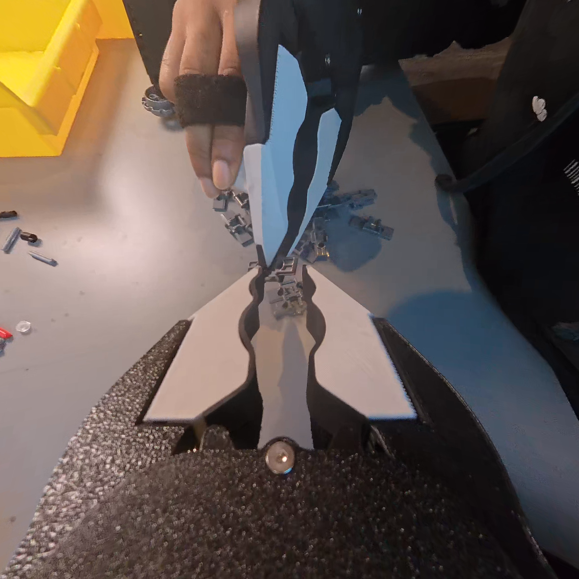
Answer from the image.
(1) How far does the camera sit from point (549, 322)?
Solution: 17.8 cm
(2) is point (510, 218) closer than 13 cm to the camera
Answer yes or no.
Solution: no
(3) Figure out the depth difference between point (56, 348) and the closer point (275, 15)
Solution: 7.9 cm
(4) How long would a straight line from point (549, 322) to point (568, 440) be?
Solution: 7.8 cm
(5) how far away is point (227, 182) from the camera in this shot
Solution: 15.0 cm
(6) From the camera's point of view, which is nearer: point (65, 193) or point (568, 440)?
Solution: point (568, 440)
